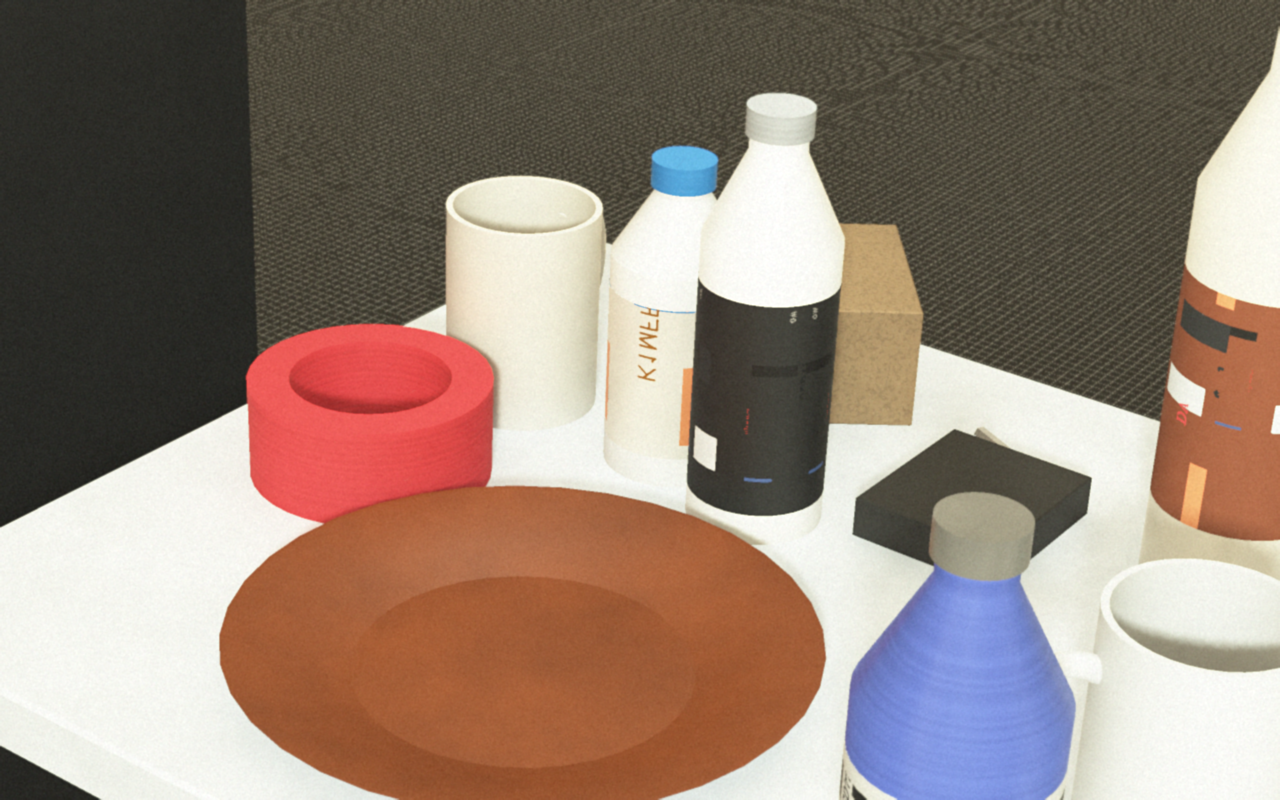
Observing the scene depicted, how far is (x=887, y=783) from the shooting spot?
72.9cm

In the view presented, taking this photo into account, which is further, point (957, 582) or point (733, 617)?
point (733, 617)

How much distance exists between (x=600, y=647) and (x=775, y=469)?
0.419ft

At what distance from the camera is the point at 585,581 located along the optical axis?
3.478 ft

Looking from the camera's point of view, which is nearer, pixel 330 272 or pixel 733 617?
pixel 733 617

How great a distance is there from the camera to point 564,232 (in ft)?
3.777

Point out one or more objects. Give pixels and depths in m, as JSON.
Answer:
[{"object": "mug", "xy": [528, 293], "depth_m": 1.159}]

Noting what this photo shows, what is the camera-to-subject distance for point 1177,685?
2.699 ft

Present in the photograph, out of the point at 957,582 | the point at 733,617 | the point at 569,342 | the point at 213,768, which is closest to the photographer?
the point at 957,582

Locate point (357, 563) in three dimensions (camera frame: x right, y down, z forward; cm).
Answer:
(-12.2, 7.1, 105.0)

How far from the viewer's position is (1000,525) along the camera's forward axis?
0.711 metres

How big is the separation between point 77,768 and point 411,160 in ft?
7.689

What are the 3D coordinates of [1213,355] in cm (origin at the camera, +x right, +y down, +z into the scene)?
(24.0, -1.9, 101.7)

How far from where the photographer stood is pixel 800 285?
1046mm

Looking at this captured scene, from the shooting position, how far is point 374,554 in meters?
1.057

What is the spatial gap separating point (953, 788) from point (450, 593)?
0.374 m

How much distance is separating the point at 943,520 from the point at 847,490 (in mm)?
439

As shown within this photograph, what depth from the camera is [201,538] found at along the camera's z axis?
1.088 m
